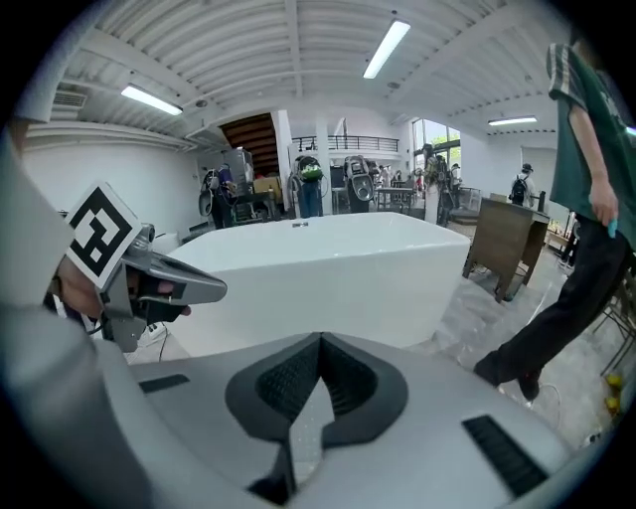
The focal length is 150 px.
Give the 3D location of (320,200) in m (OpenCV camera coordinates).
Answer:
(-0.015, -0.971, 2.427)

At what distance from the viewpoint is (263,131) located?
2.906m

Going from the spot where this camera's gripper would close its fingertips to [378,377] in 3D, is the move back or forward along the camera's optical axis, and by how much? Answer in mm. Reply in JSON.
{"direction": "back", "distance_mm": 52}

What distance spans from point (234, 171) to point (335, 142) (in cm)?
267.6

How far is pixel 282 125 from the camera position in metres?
2.691

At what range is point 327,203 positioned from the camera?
2.925 m

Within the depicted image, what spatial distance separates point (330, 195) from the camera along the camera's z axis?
2955 mm

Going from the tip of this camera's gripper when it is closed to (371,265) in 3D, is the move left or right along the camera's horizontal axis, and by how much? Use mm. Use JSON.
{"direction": "right", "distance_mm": 154}

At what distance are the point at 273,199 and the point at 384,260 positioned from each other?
297.9cm

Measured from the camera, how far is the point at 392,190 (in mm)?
2893

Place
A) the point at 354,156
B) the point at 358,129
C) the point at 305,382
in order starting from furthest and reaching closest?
1. the point at 358,129
2. the point at 354,156
3. the point at 305,382

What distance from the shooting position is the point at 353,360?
73mm

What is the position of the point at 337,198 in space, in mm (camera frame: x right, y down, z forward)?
(334, -1252, 3009)

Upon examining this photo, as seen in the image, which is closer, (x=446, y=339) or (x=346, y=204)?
(x=446, y=339)

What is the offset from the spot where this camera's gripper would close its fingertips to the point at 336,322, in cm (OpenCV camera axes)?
(6.1, 18.0, 41.1)

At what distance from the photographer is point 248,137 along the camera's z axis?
294.1 cm

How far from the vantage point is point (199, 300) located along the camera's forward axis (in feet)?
0.446

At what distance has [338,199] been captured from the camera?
302.6 centimetres

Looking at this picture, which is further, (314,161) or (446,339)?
(314,161)

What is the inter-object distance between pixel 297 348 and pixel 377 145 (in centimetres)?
499.2

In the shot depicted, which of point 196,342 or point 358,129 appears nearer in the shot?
point 196,342

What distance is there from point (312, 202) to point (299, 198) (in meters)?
0.221

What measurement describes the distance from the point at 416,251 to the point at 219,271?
0.607m

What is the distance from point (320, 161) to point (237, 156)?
6.134 feet

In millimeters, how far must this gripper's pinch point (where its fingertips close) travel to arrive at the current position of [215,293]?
125

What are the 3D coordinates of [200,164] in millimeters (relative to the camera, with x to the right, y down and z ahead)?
(-3332, -2578, 3072)

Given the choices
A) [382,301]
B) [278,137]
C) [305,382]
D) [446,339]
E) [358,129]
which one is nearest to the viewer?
[305,382]
